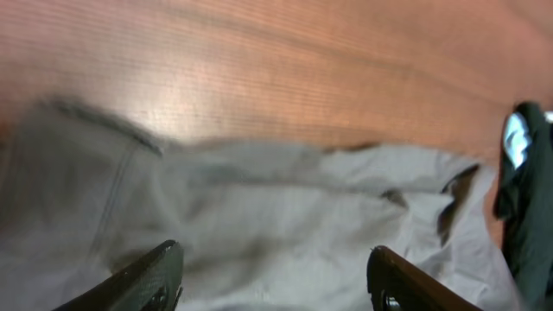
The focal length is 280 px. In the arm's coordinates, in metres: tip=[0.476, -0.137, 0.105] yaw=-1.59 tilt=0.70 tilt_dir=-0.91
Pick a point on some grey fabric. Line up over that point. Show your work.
Grey fabric: at (277, 211)
Spot straight below the gripper: (184, 199)
Gap right in the picture ≈ 0.074 m
Gap up in the picture ≈ -0.017 m
Picture right, in the arm's axes = (cos(yaw), sin(yaw)) = (cos(-1.59), sin(-1.59)) = (-0.019, -1.000)
Picture up, in the arm's axes = (-sin(yaw), cos(yaw)) = (1.000, -0.019)
Move = gap right · picture right + gap up · picture up = 0.074 · (-0.019, -1.000) + (-0.017) · (1.000, -0.019) = (-0.018, -0.074) m
Goal = tip + move = (0.476, -0.137) + (-0.018, -0.074) = (0.458, -0.211) m
Distance to move = √((-0.018)² + (-0.074)²) = 0.076 m
Lined up to begin with (within 0.02 m)? 0.076 ≥ 0.02, so no
